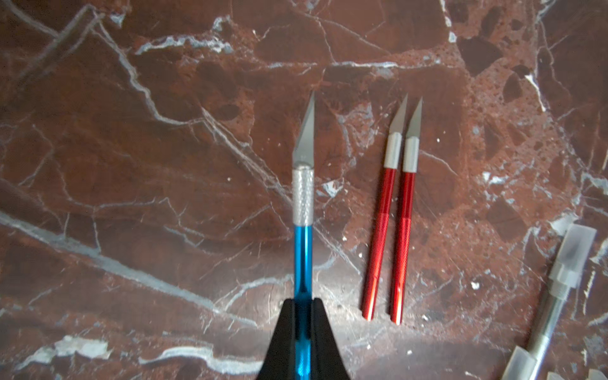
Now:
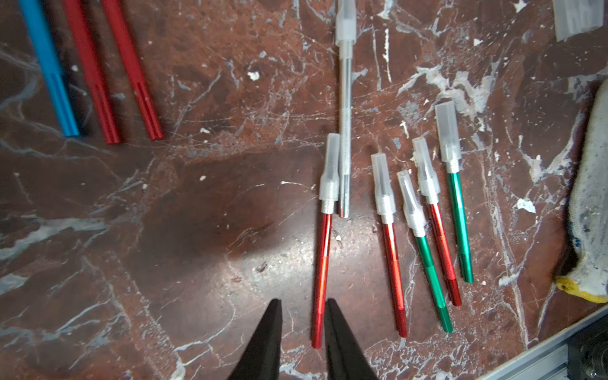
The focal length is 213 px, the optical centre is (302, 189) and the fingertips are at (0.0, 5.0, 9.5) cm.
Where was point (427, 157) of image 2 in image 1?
out of view
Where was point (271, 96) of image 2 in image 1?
[482, 303]
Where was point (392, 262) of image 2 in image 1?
out of view
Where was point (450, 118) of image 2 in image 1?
out of view
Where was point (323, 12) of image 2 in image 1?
[544, 249]
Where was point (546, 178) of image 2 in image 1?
out of view
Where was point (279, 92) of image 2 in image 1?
[489, 302]
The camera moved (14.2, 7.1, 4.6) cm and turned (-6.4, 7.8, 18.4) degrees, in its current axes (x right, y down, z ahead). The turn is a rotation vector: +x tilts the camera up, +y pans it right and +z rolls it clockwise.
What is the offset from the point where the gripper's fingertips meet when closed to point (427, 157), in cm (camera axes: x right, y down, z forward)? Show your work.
Same point in image 1: out of view, so can't triangulate
Estimated depth: about 14.9 cm
Right of the camera = (x - centre x) * depth / focal length = (427 - 302) * 14.9 / 213 = 8.7 cm
Down from the camera = (y - centre y) * depth / focal length = (157 - 189) * 14.9 / 213 = -2.2 cm
From the fingertips = (right, down, depth) - fingertips = (8.7, -2.2, 14.9) - (0.0, 5.0, 9.5) = (8.7, -7.2, 5.4) cm
Between the fingers? no
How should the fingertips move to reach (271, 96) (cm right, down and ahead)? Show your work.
Same point in image 1: (482, 303)
Lens distortion: small
Without the rotation = (482, 303) rotated by (6.4, -7.8, -18.4) degrees = (451, 216)
Disparity in x = 451 - 271 = 180 px
Pixels from centre = 451 - 302 = 149 px
Depth = (focal length * move right - pixels from centre * move ahead) / disparity = (213 * 14.2 - 149 * 4.6) / 180 = (3024.6 - 685.4) / 180 = 2339.2 / 180 = 13.0 cm
Right of the camera: about -1.9 cm
Down from the camera: about -5.3 cm
From the fingertips = (right, down, depth) - fingertips = (-1.9, -5.3, 13.0) - (0.0, 5.0, 9.5) = (-1.9, -10.3, 3.5) cm
Between the fingers? no
